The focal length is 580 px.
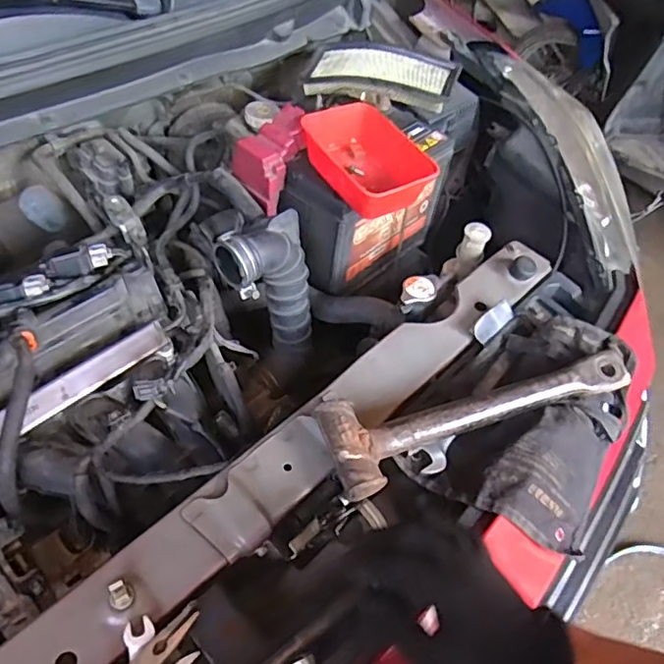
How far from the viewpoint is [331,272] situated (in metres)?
0.841

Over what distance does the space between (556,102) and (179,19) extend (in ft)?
1.984

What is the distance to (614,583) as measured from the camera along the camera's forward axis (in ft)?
4.422

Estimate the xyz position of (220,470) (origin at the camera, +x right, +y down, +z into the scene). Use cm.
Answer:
(-10.6, 13.3, 55.0)

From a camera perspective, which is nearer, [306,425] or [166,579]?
[166,579]

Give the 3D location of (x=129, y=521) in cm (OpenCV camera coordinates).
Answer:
(-22.2, 20.7, 63.2)

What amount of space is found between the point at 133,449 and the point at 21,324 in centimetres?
19.3

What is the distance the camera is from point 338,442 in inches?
20.89

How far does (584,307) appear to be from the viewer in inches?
29.92

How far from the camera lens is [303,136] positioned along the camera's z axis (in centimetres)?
75.1

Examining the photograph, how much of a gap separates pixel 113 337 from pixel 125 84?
1.018ft

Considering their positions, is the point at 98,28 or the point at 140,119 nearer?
the point at 98,28

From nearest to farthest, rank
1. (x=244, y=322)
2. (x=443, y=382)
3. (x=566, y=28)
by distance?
(x=443, y=382) < (x=244, y=322) < (x=566, y=28)

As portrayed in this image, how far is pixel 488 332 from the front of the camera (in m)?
0.686

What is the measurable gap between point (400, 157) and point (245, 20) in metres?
0.316

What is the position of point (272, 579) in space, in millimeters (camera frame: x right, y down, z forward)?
(-56, 233, 543)

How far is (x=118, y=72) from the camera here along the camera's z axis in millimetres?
691

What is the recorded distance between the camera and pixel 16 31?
0.636 m

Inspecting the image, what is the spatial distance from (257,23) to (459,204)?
45.5 centimetres

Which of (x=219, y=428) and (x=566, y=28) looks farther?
(x=566, y=28)

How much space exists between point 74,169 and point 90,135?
78mm

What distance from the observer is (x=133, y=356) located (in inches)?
26.62

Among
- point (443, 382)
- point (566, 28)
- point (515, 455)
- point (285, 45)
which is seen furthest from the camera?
point (566, 28)
